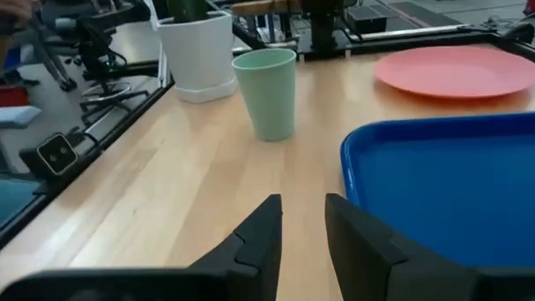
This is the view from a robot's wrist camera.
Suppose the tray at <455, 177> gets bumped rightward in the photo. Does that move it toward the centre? no
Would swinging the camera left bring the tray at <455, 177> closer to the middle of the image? no
